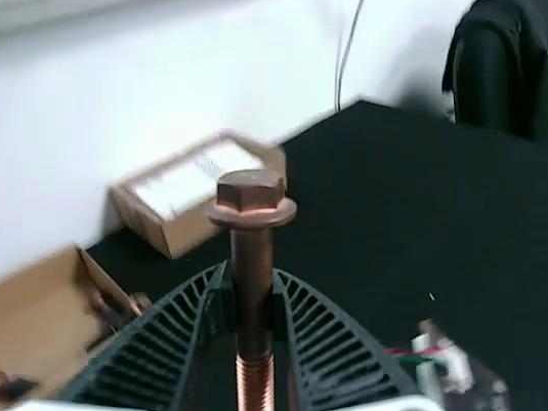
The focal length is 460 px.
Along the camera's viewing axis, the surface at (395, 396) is 3.1 inches out.
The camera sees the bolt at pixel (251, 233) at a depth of 4.4 inches.
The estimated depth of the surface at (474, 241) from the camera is 19.1 inches.
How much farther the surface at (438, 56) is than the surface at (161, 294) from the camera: 19.7 inches.
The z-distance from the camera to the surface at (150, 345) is 3.8 inches.
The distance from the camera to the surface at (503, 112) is 29.0 inches.
